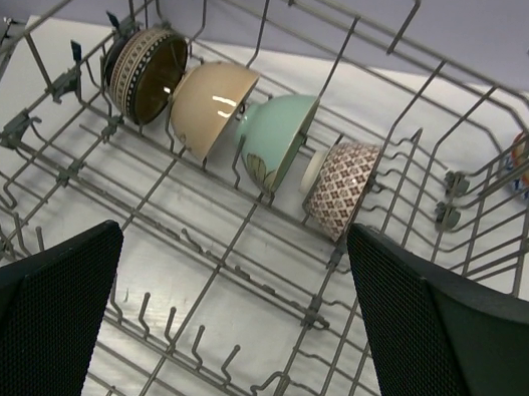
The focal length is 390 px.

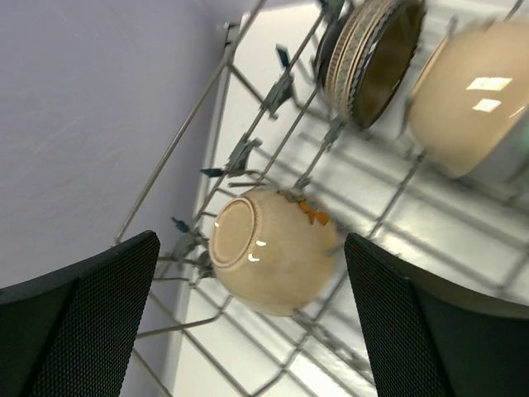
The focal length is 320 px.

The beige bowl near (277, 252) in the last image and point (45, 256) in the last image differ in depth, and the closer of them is the beige bowl near (277, 252) in the last image.
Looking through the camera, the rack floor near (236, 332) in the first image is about 40.5 cm away.
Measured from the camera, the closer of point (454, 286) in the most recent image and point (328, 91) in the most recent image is point (454, 286) in the most recent image.
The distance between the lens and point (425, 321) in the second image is 7.5 cm.
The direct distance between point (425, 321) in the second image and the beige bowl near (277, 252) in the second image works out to 16.3 cm.
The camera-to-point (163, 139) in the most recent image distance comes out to 41.7 cm.
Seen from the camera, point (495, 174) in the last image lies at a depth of 22.8 cm.
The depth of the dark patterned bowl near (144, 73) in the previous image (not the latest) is 38.6 cm.
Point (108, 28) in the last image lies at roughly 33.6 cm from the camera.
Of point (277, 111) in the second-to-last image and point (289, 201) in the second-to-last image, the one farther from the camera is point (289, 201) in the second-to-last image.
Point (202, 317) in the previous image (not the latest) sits 40.5 cm from the camera.
